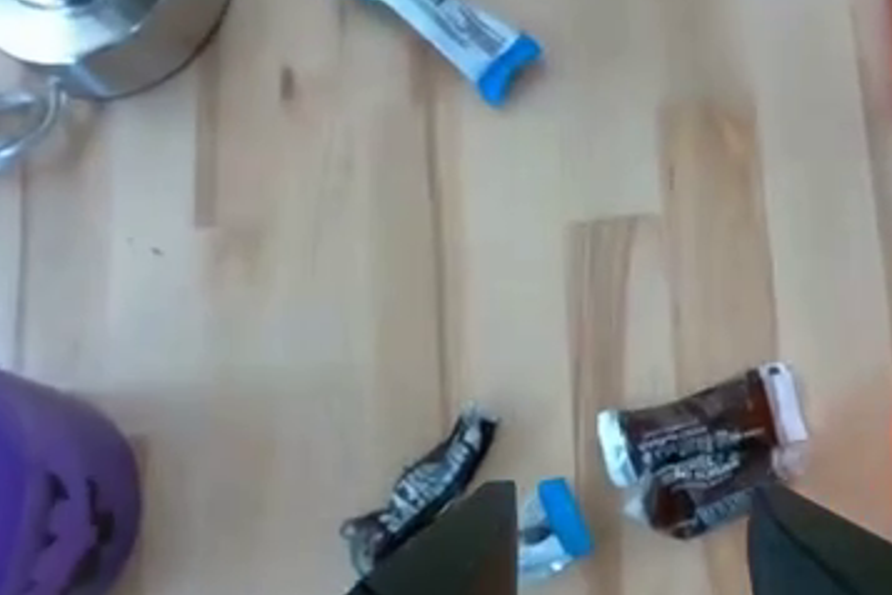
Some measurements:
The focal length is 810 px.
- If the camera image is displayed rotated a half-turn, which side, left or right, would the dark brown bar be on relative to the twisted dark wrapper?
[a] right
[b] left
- b
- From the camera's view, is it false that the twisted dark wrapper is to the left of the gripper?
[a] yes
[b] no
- b
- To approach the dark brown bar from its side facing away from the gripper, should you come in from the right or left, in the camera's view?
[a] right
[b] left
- a
